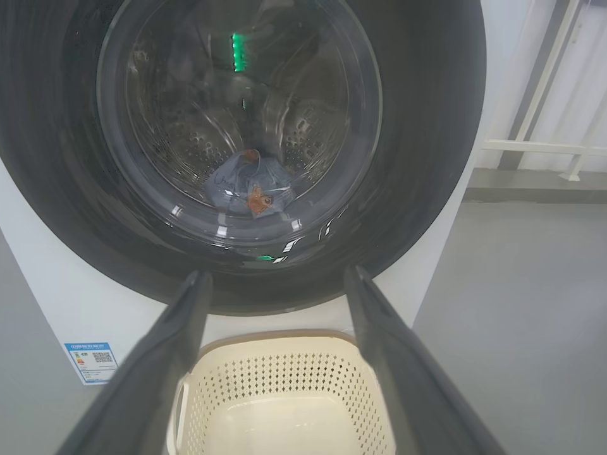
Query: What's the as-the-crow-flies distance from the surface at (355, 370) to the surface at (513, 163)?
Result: about 167.4 cm
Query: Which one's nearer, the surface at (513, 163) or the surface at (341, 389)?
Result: the surface at (341, 389)
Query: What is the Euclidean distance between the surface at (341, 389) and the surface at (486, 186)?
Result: about 127.4 cm
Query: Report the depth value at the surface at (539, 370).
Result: about 65.7 cm
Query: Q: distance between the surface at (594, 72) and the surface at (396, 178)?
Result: about 166.7 cm
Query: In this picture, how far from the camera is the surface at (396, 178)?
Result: about 36.1 cm
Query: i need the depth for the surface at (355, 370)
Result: about 50.6 cm
